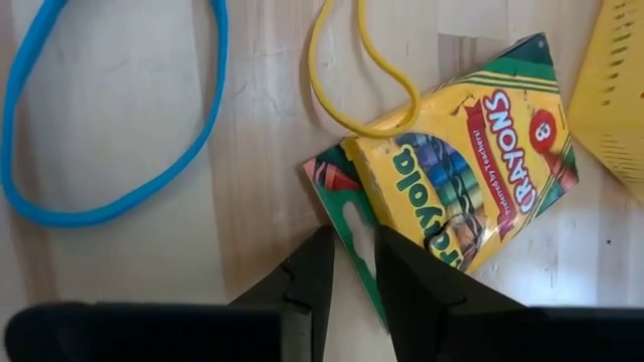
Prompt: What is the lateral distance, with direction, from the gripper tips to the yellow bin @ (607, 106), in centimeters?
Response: 12.1 centimetres right

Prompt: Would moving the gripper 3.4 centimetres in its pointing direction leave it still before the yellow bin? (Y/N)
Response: Y

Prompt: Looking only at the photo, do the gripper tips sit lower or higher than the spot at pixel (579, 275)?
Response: Higher

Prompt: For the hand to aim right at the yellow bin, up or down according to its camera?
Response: Up

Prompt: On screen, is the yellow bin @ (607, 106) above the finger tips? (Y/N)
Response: Y

